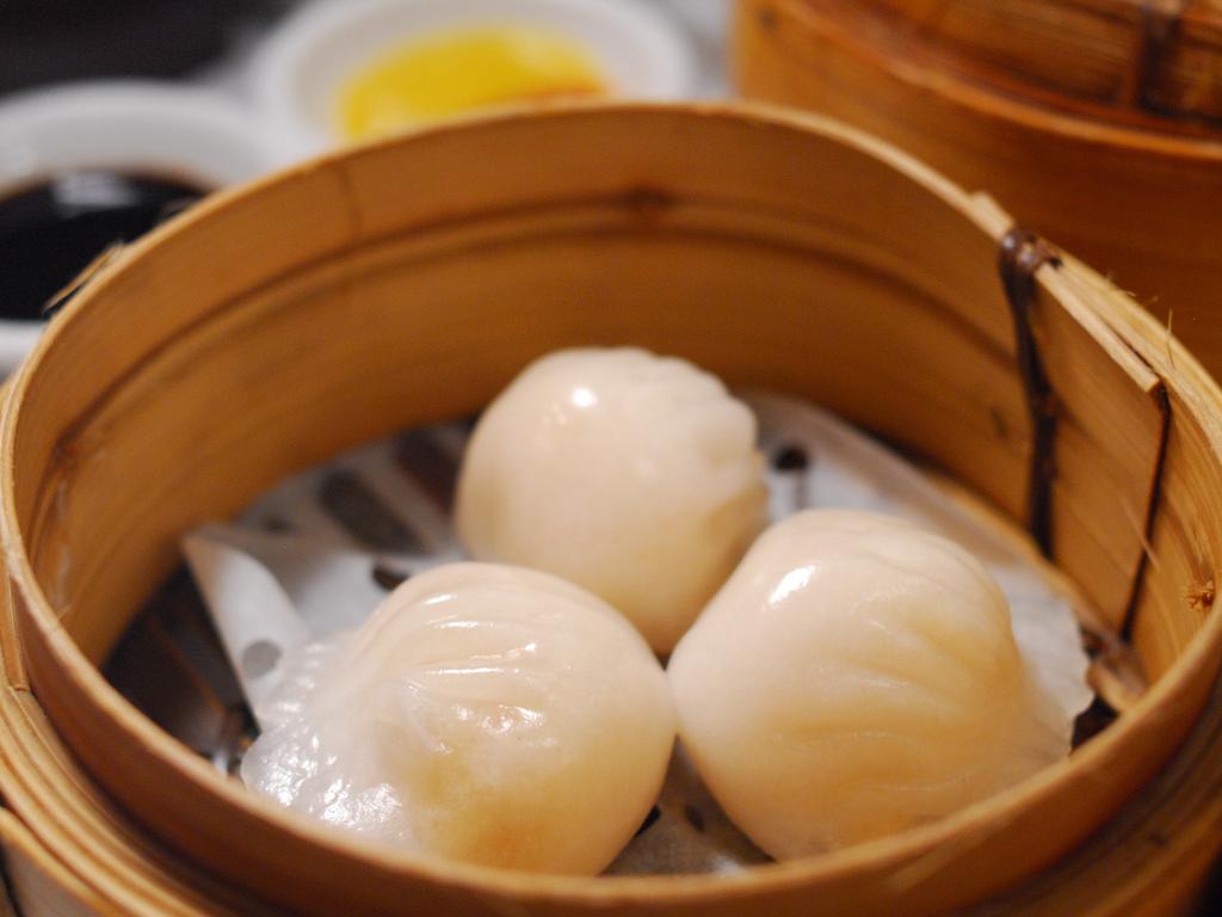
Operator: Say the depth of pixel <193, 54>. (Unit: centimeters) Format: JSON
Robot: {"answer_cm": 43.7}
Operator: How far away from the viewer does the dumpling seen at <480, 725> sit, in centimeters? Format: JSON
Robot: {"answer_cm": 24.2}
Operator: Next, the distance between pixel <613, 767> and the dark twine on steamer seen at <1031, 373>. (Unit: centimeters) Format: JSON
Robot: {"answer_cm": 8.0}
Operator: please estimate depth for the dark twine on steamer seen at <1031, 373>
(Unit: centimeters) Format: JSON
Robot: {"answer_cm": 27.6}
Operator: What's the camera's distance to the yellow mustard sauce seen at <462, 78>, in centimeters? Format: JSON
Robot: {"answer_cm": 43.0}
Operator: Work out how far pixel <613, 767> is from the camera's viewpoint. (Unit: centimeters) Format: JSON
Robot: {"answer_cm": 24.4}
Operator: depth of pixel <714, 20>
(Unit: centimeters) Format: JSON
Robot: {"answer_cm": 45.8}
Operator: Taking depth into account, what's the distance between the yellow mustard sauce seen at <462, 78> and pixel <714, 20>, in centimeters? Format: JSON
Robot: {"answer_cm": 6.3}
